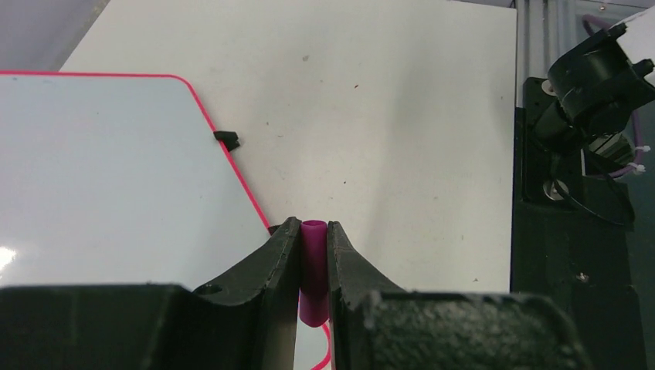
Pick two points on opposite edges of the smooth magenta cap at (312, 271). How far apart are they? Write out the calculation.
True size: about 4.3 cm
Edges: (311, 220), (314, 327)
Apparent size = sqrt((314 - 311)^2 + (327 - 220)^2) = 107 px
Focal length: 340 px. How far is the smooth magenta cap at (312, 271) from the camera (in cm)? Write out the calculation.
Depth = focal length * true size / apparent size = 340 * 4.3 / 107 = 13.7 cm
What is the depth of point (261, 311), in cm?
6.5
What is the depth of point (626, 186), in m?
0.418
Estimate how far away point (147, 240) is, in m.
0.315
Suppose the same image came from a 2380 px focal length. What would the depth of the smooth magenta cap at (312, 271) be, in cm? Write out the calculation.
Depth = focal length * true size / apparent size = 2380 * 4.3 / 107 = 95.6 cm
